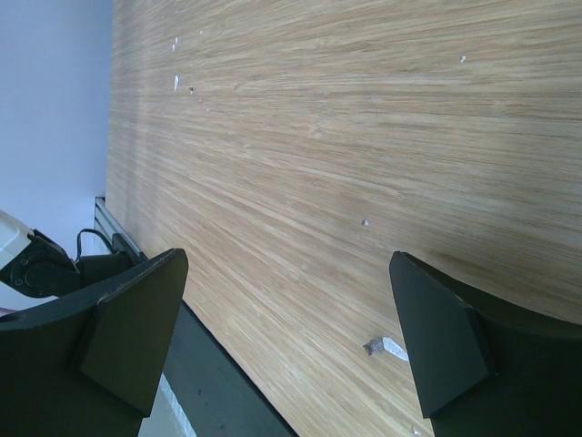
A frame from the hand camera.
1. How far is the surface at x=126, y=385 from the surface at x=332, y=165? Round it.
14 cm
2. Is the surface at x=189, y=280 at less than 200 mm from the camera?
no
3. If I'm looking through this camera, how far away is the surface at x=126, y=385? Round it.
10 cm
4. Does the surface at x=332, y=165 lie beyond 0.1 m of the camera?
yes
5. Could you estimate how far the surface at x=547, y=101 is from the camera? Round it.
12 cm
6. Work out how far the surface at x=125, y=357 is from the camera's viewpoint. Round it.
10 cm
